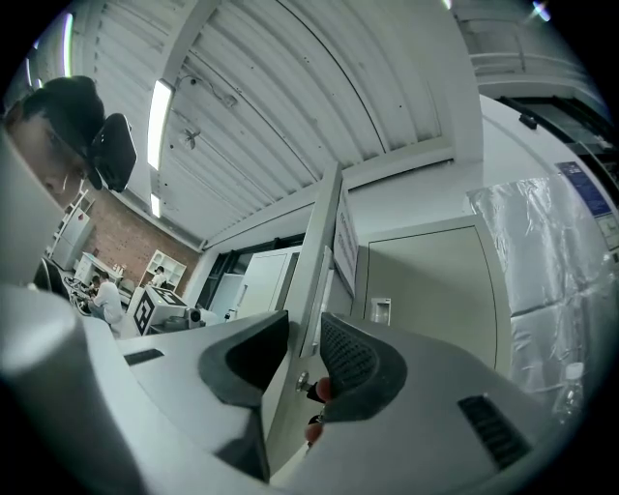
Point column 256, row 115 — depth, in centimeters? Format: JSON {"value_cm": 99.8}
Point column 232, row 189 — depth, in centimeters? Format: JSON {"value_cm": 191.4}
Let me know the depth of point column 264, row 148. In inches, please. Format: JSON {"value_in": 50.7}
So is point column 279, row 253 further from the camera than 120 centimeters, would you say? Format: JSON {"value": false}
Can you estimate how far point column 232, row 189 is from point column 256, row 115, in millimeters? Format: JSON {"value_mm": 1168}
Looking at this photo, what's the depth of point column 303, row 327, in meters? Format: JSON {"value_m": 0.109}
